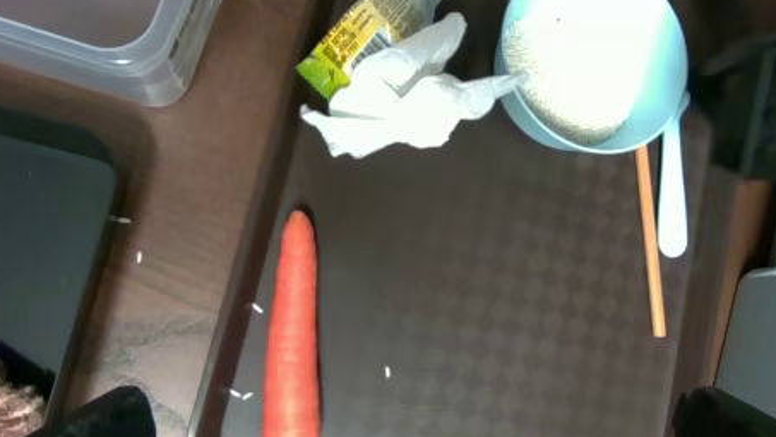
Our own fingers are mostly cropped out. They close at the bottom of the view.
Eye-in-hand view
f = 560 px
In the approach direction, what's the distance between the fingertips and the brown serving tray near (480, 235)? Report lengths in mm.

About 233 mm.

Would the gripper still be short of the white tissue near (405, 101) after advancing 100 mm in the direction it points? Reply YES or NO.

YES

Give me the fingertip distance to the carrot near (290, 401). Report lengths in mm.

I'd put it at 210 mm.

Compute the lateral displacement of the white tissue near (405, 101) from the center of the fingertips. Report lengths in mm.

Approximately 8 mm left.

